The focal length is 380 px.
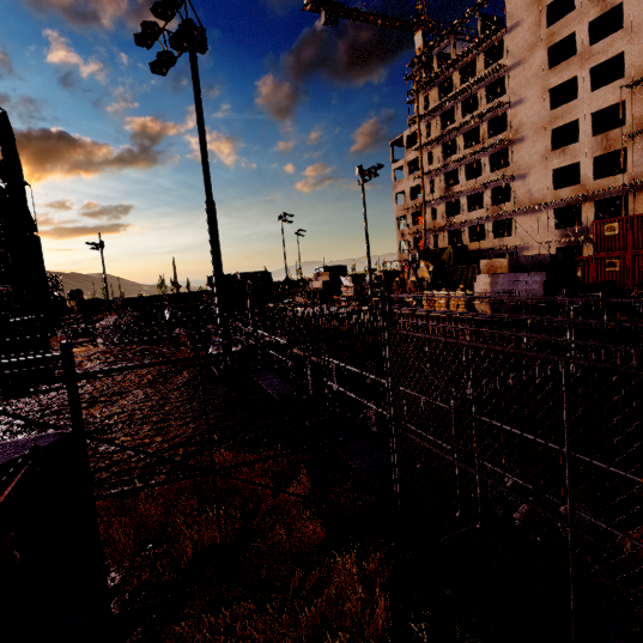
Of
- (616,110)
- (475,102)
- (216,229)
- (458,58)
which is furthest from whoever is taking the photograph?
(475,102)

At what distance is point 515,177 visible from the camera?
43130 mm

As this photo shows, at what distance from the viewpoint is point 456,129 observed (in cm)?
4932

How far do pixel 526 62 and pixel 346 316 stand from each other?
34.1 metres

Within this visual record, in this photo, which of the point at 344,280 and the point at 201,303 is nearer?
the point at 344,280

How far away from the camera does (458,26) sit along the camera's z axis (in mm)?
46606

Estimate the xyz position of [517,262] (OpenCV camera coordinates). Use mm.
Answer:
(9715, -2974, 18781)

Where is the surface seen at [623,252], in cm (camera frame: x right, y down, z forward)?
(2175, -511, 2734)

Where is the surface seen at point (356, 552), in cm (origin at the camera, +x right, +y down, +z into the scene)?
(38, 248, 423)

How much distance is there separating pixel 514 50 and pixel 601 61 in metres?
10.6

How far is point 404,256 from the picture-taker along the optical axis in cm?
6440

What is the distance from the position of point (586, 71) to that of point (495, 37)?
1314 centimetres

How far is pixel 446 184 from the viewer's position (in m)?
54.1

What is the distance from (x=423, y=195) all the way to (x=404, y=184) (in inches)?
341

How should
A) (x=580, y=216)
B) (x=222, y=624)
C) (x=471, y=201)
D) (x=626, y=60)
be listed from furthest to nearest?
1. (x=471, y=201)
2. (x=580, y=216)
3. (x=626, y=60)
4. (x=222, y=624)

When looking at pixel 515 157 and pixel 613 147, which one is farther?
pixel 515 157

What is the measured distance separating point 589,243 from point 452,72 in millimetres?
29334

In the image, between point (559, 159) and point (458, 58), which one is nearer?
point (559, 159)

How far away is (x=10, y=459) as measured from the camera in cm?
169

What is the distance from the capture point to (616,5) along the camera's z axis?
105 ft

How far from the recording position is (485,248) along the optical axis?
48.5 metres

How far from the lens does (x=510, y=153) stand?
142ft

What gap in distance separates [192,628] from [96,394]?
34.1ft
